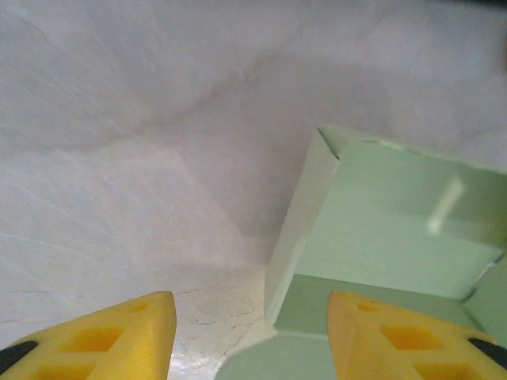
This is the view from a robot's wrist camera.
Operator: how far left-right is the box at (381, 229) relative to the hand
Robot: right: 85 mm
Operator: Along the gripper's forward direction, how far do the fingertips have left to the box at (381, 229)?
Robot: ~100 mm
